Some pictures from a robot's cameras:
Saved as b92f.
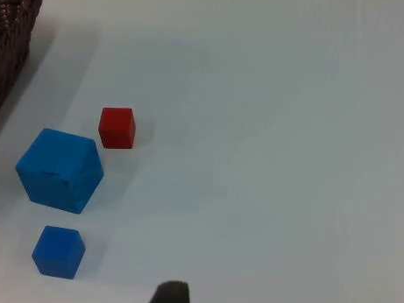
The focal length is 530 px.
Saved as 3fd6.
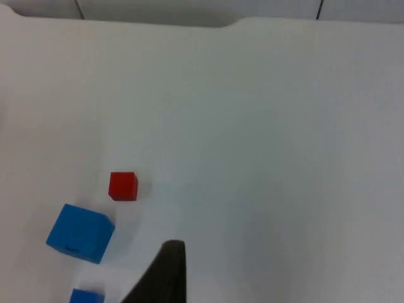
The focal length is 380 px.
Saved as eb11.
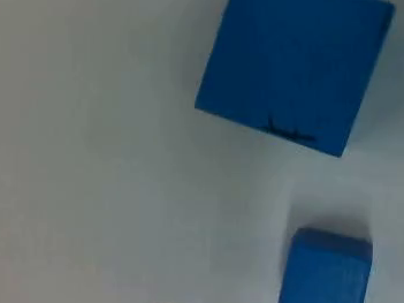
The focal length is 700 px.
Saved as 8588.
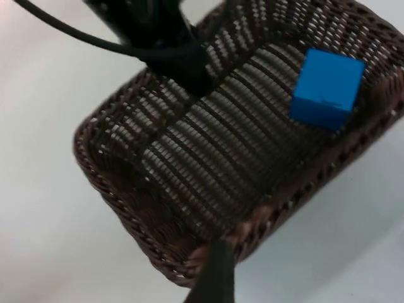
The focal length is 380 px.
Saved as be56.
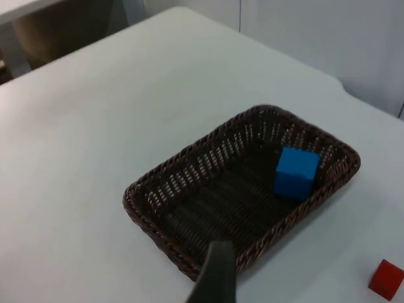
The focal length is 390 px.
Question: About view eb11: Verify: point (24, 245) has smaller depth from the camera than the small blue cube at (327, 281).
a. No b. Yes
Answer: a

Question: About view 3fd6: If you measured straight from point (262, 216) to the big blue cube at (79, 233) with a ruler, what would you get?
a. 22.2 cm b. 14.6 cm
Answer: a

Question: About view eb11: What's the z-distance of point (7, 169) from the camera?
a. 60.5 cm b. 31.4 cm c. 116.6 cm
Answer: b

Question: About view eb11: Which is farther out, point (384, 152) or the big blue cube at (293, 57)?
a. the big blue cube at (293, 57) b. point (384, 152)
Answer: b

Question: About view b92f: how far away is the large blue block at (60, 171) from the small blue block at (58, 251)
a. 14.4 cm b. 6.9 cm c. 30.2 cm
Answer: b

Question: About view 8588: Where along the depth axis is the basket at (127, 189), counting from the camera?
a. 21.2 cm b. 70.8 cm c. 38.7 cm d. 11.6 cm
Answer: c

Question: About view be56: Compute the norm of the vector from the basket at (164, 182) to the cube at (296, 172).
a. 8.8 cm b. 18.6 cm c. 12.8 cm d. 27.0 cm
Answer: b

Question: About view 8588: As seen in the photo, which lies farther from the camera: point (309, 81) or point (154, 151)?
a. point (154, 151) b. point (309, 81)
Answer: a

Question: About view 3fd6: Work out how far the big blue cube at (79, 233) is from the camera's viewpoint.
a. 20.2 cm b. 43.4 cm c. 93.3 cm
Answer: b

